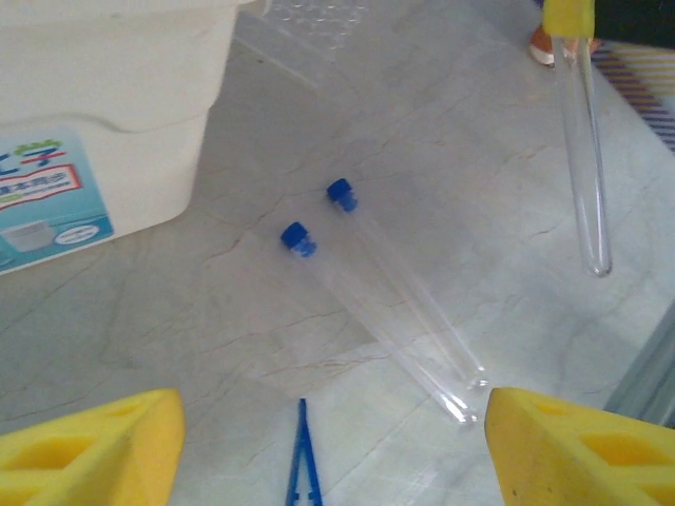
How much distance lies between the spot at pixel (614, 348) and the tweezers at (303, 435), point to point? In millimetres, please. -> 248 mm
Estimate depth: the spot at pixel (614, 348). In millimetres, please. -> 310 mm
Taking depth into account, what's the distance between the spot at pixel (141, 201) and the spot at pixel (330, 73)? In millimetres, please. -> 196 mm
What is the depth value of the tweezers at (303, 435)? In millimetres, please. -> 219 mm
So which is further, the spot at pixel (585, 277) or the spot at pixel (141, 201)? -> The spot at pixel (585, 277)
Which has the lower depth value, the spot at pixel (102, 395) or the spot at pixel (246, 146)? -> The spot at pixel (102, 395)
